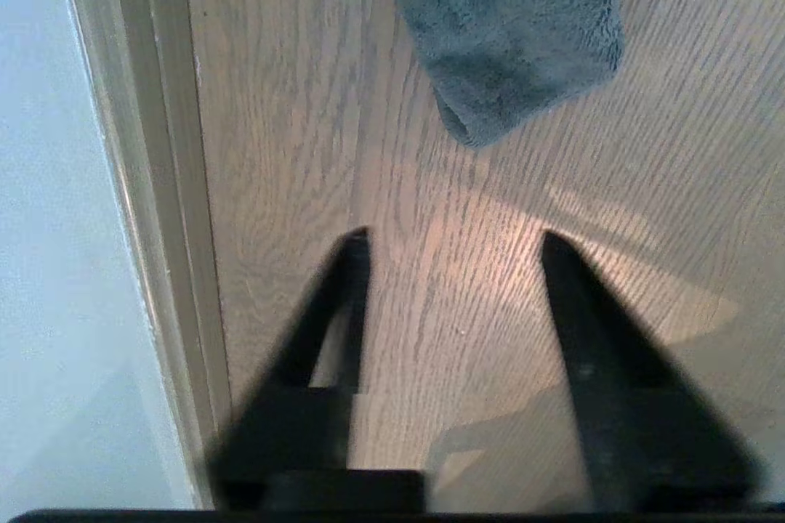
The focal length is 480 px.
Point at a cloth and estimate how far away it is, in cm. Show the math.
Location: (510, 66)
Endpoints: (427, 74), (615, 74)
Size in the image = 615 - 427 = 188 px
True size: about 10.8 cm
Depth = focal length * true size / size in the image = 480 * 10.8 / 188 = 27.6 cm
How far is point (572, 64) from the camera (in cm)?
26.8
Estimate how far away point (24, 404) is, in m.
0.290
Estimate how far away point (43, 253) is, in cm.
26.9
